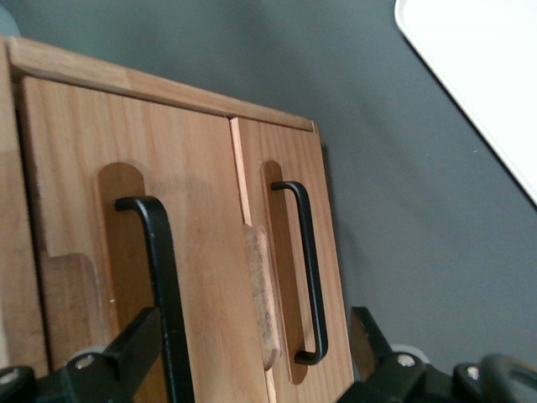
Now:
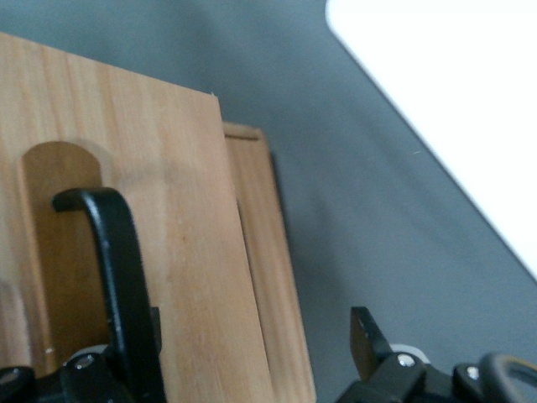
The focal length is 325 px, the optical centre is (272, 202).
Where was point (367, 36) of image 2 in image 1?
[436, 37]
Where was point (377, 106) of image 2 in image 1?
[440, 106]
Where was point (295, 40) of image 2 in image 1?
[359, 37]
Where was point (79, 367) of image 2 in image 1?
on the gripper
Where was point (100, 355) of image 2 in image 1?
on the gripper
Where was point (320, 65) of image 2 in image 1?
[384, 63]
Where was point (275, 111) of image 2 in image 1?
[332, 105]
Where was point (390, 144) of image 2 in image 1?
[451, 145]
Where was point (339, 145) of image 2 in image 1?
[397, 142]
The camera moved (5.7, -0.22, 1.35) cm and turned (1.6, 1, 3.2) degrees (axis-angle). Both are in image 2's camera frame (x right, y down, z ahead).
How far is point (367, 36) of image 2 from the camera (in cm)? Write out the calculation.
Same point in image 1: (436, 37)
Lens distortion: small
Without the rotation = (436, 37) rotated by (-1.6, -1, -3.2) degrees = (418, 41)
Shift in x = 418 − 367 = 51 px
Pixels from centre = 418 − 272 = 146 px
Depth = (focal length × move right − pixels from centre × move ahead) ÷ shift = (325 × 5.7 − 146 × 1.35) ÷ 51 = (1852.5 − 197.1) ÷ 51 = 1655.4 ÷ 51 = 32.5 cm
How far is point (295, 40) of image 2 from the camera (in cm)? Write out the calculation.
Same point in image 1: (359, 37)
Lens distortion: small
Without the rotation = (359, 37) rotated by (-1.6, -1, -3.2) degrees = (343, 45)
Shift in x = 343 − 295 = 48 px
Pixels from centre = 343 − 272 = 71 px
Depth = (focal length × move right − pixels from centre × move ahead) ÷ shift = (325 × 5.7 − 71 × 1.35) ÷ 48 = (1852.5 − 95.85) ÷ 48 = 1756.65 ÷ 48 = 36.6 cm
